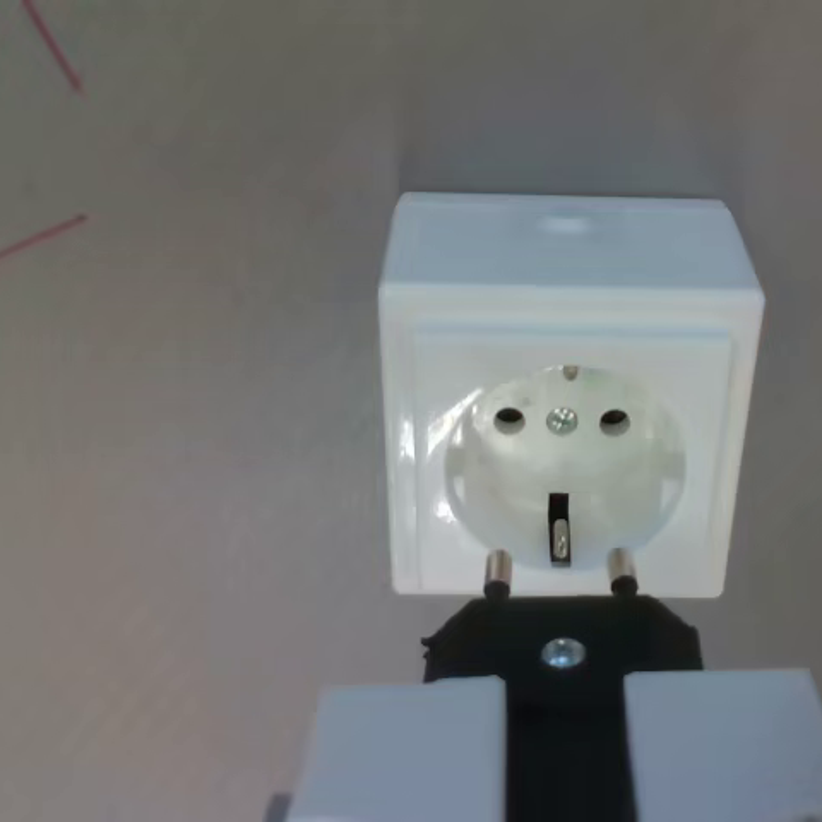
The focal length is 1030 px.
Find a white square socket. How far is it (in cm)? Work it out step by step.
Location: (567, 338)
Edge pixels: (384, 393), (749, 398)
Size in pixels = √((749 − 384)² + (398 − 393)²) = 365 px
Physical size ≈ 6.1 cm
Distance = focal length × physical size ÷ size in pixels = 1030 × 6.1 ÷ 365 = 17.2 cm
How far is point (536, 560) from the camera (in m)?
0.183
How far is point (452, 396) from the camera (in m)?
0.166
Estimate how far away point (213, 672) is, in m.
0.262
